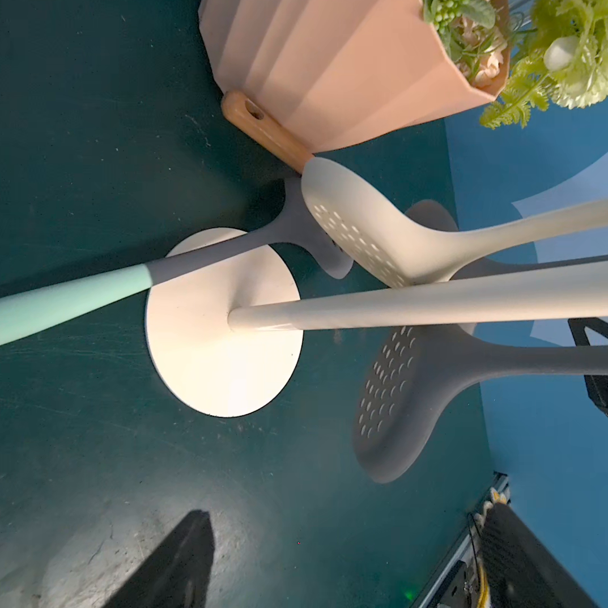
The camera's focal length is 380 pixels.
According to the wrist camera, the pink ribbed flowerpot sits relative to the claw's center line at 115 mm up.
The approach-axis offset between the TCP and the pink ribbed flowerpot is 203 mm.
Measured left/right from the fingertips, the pink ribbed flowerpot sits 17 mm left.
